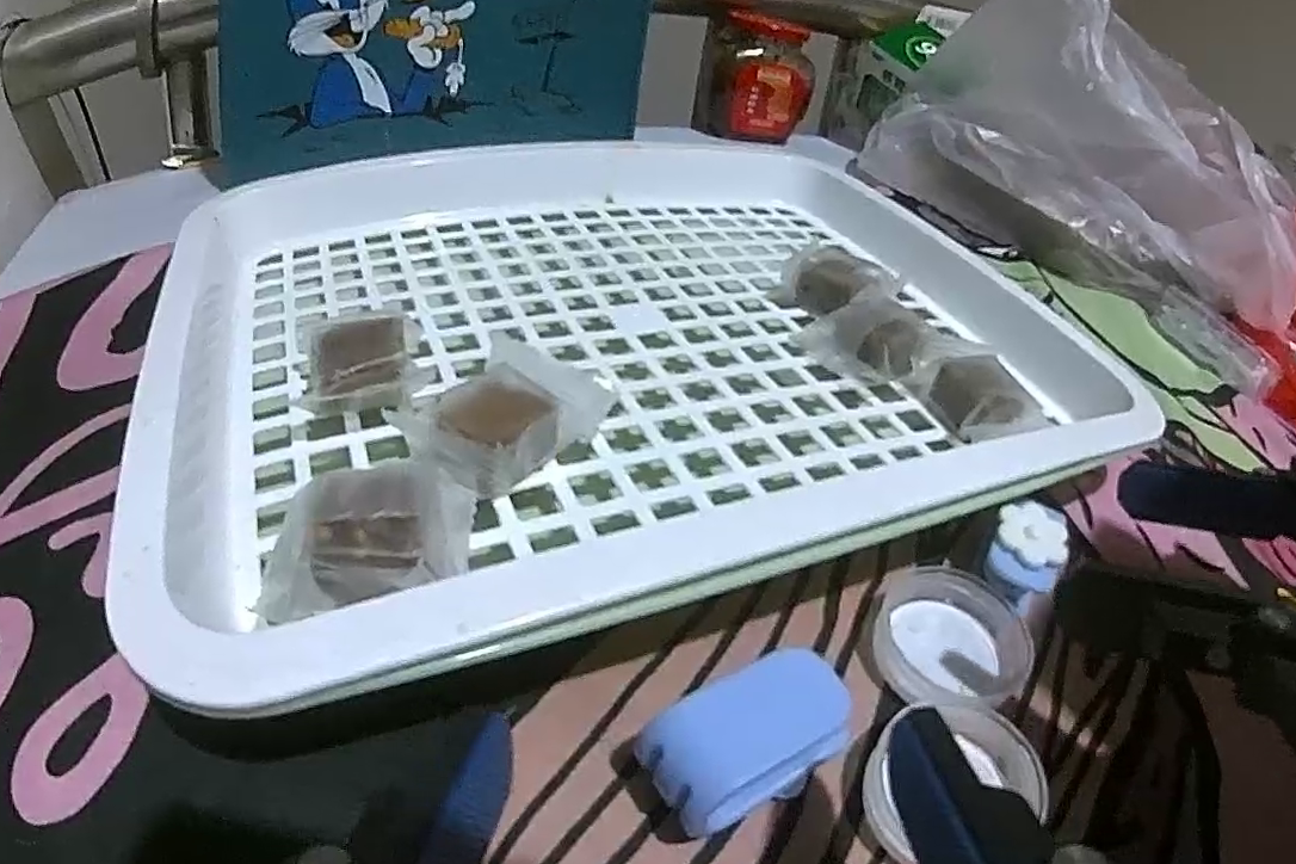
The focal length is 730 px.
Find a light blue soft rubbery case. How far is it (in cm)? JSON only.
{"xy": [740, 741], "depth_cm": 12.4}
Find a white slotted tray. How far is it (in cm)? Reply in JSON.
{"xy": [740, 461], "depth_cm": 19.8}
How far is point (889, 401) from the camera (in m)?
0.235
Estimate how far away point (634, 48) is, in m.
0.384
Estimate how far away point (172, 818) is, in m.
0.111
